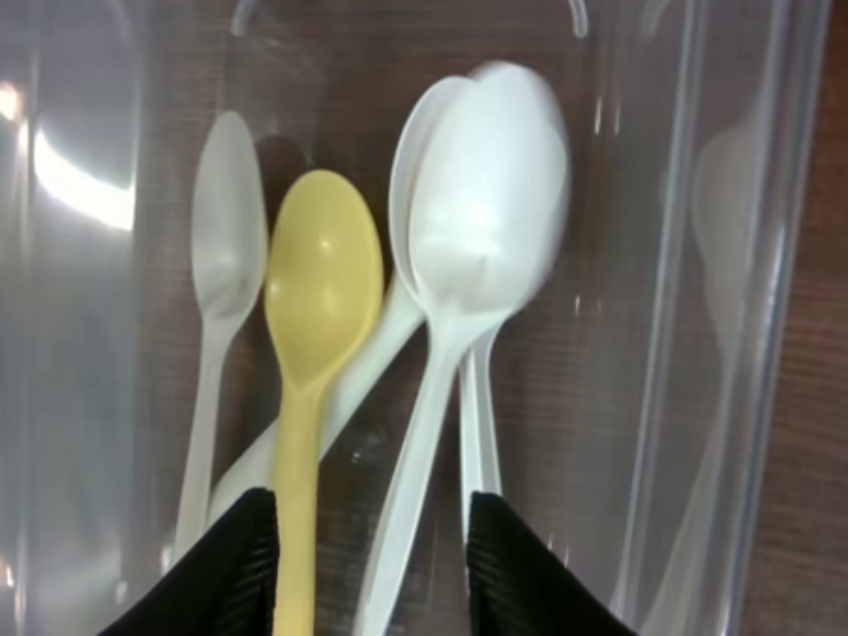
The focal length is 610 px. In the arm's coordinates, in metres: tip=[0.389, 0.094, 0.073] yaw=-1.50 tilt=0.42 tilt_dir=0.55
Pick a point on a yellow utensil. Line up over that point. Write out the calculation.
Yellow utensil: pixel (325, 257)
Spot straight below the gripper: (425, 409)
Gap right in the image ≈ -0.025 m
Gap up in the image ≈ 0.041 m
Image right, in the arm's axes = (cos(yaw), sin(yaw)) = (cos(-1.50), sin(-1.50)) = (0.071, -0.997)
Image up, in the arm's axes = (-sin(yaw), cos(yaw)) = (0.997, 0.071)
Move = gap right * image right + gap up * image up = -0.025 * (0.071, -0.997) + 0.041 * (0.997, 0.071) = (0.039, 0.028) m
New position = tip + move = (0.389, 0.094) + (0.039, 0.028) = (0.428, 0.122) m
Distance to move = sqrt(0.039^2 + 0.028^2) = 0.048 m
Lined up before the move (within 0.02 m)? 0.048 >= 0.02, so no
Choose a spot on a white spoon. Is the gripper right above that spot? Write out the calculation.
White spoon: pixel (400, 323)
Spot straight below the gripper: (425, 409)
Gap right in the image ≈ -0.006 m
Gap up in the image ≈ 0.024 m
Image right, in the arm's axes = (cos(yaw), sin(yaw)) = (cos(-1.50), sin(-1.50)) = (0.071, -0.997)
Image up, in the arm's axes = (-sin(yaw), cos(yaw)) = (0.997, 0.071)
Move = gap right * image right + gap up * image up = -0.006 * (0.071, -0.997) + 0.024 * (0.997, 0.071) = (0.024, 0.008) m
New position = tip + move = (0.389, 0.094) + (0.024, 0.008) = (0.413, 0.102) m
Distance to move = sqrt(0.024^2 + 0.008^2) = 0.025 m
Lined up (within 0.02 m)? 0.025 >= 0.02, so no
